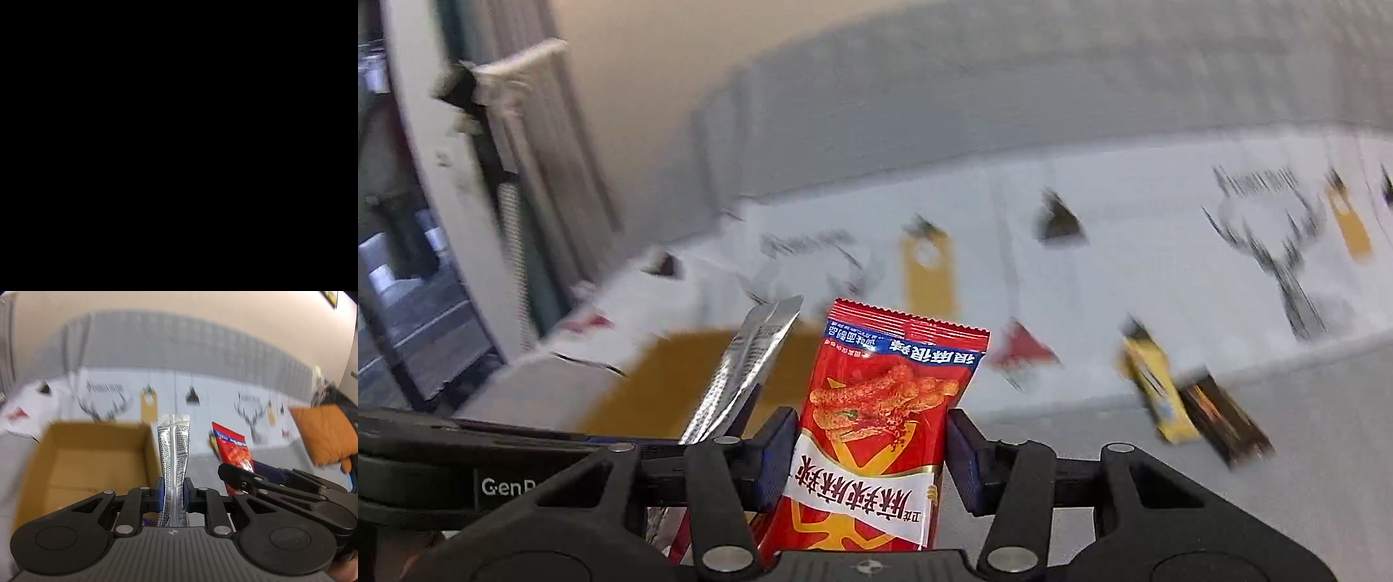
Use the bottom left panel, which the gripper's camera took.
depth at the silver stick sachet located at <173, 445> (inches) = 6.6
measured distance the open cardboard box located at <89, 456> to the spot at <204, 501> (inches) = 16.1
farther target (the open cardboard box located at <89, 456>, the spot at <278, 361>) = spot at <278, 361>
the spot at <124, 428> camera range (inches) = 16.5
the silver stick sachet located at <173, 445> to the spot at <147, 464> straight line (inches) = 10.5
